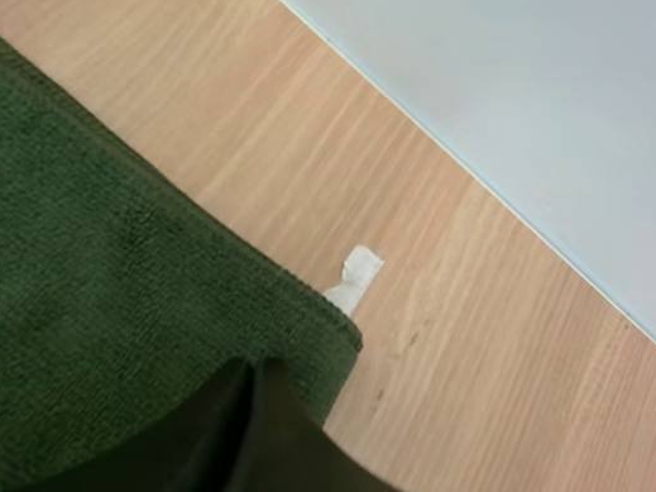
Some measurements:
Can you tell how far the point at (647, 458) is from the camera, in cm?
around 20.2cm
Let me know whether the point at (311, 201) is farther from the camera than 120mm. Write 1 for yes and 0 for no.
1
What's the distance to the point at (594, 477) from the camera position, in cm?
around 18.9cm
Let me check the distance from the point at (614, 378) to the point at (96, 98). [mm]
around 223mm
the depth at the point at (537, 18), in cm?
around 13.9cm
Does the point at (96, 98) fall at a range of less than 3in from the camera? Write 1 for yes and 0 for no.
0
